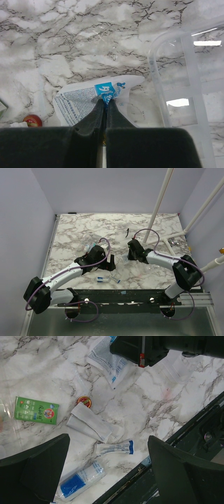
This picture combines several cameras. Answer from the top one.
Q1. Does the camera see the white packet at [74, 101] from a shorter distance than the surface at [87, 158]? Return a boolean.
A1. false

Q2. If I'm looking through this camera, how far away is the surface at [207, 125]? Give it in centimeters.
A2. 15.2

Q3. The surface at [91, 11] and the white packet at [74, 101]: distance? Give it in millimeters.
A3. 98

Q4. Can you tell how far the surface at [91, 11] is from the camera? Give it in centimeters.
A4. 14.8

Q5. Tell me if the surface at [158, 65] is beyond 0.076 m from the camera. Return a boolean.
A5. true

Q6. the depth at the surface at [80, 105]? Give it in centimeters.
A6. 15.2

